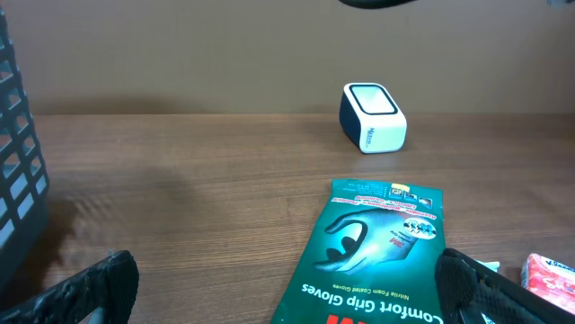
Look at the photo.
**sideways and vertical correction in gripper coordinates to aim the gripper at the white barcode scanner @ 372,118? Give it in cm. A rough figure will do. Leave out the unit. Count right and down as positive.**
[14, 7]

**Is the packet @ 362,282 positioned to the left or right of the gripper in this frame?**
right

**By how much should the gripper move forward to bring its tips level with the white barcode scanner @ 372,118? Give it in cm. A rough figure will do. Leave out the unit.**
39

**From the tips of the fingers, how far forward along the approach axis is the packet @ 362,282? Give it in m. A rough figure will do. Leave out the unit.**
0.11

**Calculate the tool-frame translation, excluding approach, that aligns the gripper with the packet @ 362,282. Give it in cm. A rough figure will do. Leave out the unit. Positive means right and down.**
[7, 13]

